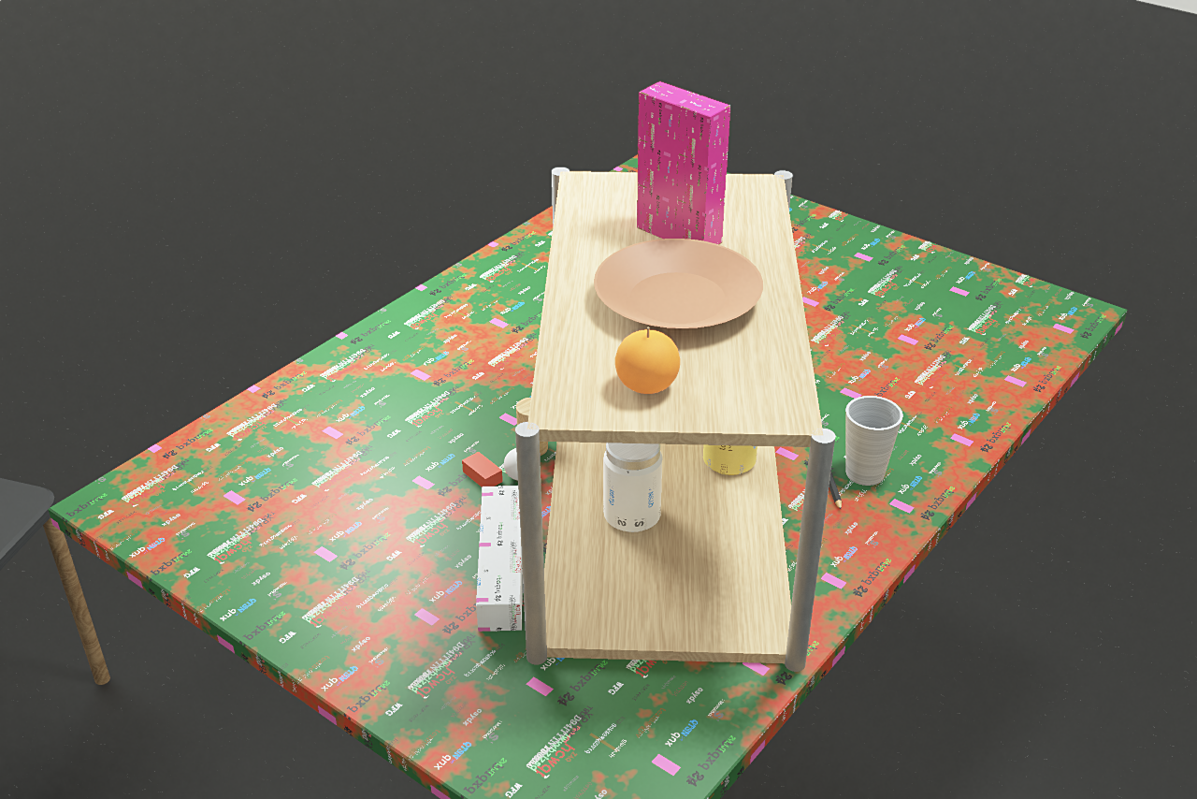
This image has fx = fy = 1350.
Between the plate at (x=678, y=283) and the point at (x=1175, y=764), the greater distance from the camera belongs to the point at (x=1175, y=764).
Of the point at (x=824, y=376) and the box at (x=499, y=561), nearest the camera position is the box at (x=499, y=561).
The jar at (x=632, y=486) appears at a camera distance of 1.51 m.
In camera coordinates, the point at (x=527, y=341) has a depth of 1.90 m.
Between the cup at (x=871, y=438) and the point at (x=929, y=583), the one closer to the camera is the cup at (x=871, y=438).
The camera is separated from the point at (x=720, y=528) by 1.57 m.
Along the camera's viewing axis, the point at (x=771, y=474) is 1.64 m out.
